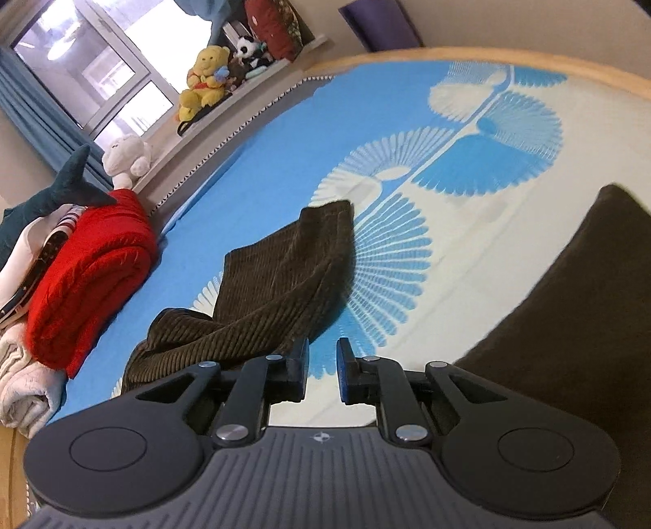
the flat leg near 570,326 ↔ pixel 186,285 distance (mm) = 624
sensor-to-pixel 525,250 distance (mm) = 248
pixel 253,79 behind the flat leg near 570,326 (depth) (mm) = 876
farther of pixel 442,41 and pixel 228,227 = pixel 442,41
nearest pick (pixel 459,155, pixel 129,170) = pixel 459,155
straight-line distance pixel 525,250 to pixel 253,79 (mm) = 1222
